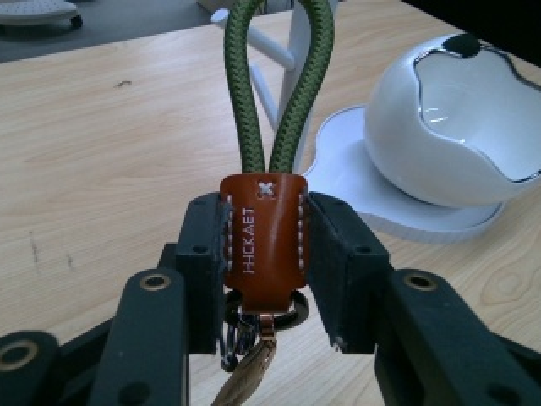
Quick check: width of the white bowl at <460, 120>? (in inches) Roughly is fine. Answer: roughly 5 inches
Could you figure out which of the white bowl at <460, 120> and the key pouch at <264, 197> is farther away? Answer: the white bowl
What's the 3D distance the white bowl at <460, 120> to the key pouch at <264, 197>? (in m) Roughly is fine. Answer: roughly 0.31 metres
